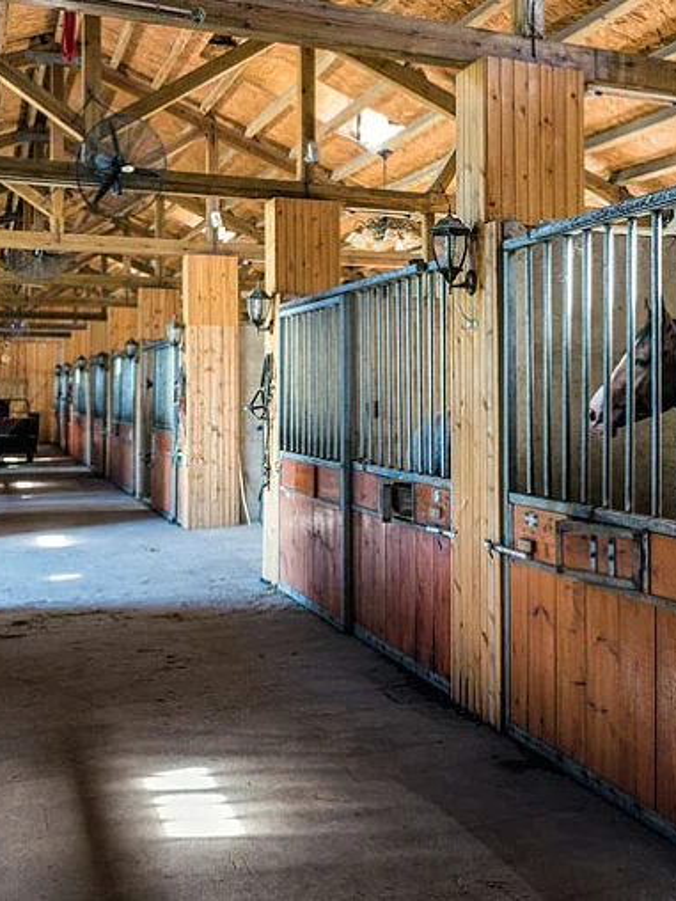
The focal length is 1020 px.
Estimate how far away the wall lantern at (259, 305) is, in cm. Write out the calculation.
Opposite edges: (258, 285), (258, 329)
Physical size ≈ 29.3 cm
Size in pixels = 329 - 285 = 44 px
Distance from the camera = focal length * physical size / size in pixels = 1020 * 29.3 / 44 = 679.2 cm
